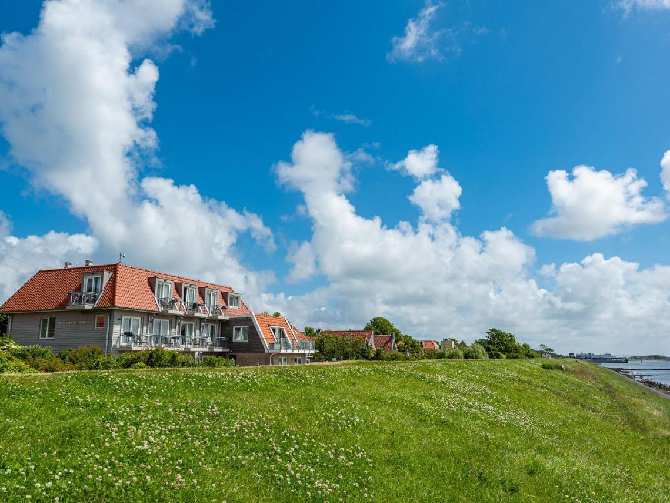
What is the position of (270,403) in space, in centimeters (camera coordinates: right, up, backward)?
(-233, -550, -1702)

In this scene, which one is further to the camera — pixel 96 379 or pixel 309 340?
pixel 309 340

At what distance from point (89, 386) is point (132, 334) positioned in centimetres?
2978

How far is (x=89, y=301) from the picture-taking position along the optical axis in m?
43.9

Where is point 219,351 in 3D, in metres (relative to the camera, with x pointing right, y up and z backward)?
(-13.83, -11.90, -55.95)

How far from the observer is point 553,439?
20098mm

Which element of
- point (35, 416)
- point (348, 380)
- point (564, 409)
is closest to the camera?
point (35, 416)

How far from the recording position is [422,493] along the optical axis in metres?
12.3

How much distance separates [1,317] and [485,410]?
162 feet

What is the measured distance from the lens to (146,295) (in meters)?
47.7

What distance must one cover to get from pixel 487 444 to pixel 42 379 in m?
16.1

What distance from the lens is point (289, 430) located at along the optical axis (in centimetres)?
1433

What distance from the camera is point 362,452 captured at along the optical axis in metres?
13.8

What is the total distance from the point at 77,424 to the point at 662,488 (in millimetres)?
19043

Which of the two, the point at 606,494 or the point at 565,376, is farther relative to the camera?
the point at 565,376

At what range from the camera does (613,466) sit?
18.4 meters

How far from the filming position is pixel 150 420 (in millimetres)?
13094

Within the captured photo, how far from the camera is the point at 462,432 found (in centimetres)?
1783

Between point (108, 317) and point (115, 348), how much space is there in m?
2.95

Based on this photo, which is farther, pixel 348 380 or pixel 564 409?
pixel 564 409

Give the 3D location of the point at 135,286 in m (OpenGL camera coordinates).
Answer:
(-20.19, -3.57, -47.24)

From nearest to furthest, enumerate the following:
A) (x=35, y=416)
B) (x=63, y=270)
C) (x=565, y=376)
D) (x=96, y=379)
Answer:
(x=35, y=416)
(x=96, y=379)
(x=63, y=270)
(x=565, y=376)

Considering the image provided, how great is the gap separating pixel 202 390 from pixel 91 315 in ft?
104
